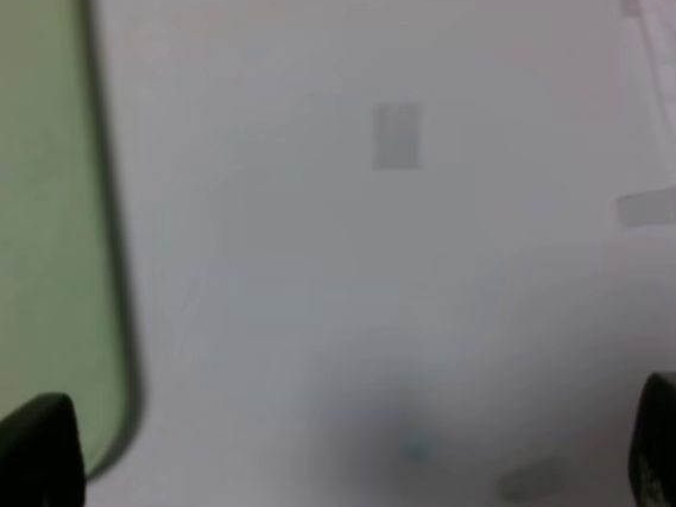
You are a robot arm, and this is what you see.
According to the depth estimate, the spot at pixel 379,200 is 0.300 m from the camera.
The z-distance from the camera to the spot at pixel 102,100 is 0.292 m.
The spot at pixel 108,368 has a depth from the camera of 0.288 m.
